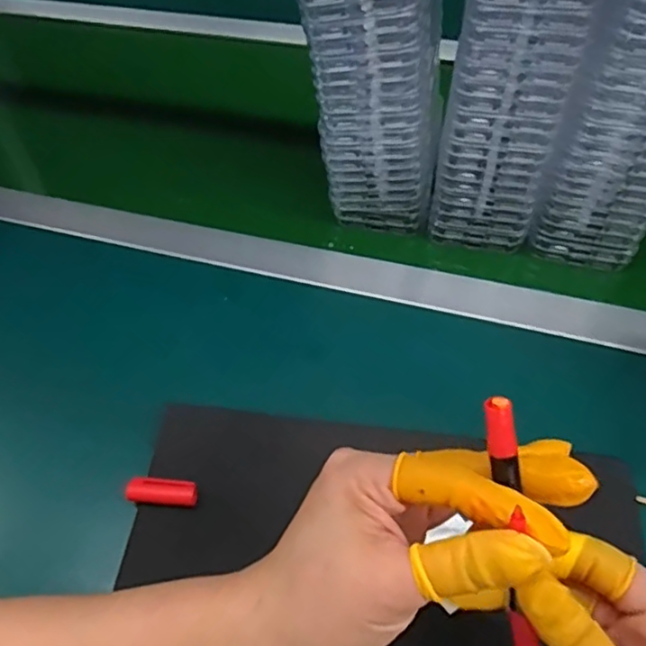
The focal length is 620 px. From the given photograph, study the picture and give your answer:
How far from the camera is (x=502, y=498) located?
0.223m

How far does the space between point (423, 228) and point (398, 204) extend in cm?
3.9

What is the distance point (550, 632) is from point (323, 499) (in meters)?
0.093

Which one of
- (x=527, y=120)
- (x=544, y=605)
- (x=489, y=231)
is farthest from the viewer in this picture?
(x=489, y=231)

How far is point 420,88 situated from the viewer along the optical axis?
0.434m

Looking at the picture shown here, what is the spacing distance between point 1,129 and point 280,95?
1.833 ft

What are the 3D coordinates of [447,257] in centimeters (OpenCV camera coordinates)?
(10.9, -5.9, 55.7)

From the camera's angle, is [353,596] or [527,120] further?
[527,120]

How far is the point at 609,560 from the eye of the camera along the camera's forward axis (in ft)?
0.806

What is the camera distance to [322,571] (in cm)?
22.3

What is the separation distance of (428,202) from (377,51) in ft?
0.466

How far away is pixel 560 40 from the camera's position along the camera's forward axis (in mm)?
390

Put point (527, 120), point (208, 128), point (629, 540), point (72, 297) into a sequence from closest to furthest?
point (629, 540), point (527, 120), point (72, 297), point (208, 128)

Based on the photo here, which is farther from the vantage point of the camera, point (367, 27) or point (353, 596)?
point (367, 27)

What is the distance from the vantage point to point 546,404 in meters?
0.492

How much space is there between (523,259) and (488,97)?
160 mm

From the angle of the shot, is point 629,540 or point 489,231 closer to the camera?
point 629,540

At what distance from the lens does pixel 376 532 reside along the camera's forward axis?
0.755 feet

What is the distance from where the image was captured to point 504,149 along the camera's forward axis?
17.91 inches

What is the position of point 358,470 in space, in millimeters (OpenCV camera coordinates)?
(13, 56, 240)

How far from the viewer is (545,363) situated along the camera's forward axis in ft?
1.612

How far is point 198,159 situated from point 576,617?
623 mm

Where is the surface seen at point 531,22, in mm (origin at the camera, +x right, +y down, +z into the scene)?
(127, -186, 385)
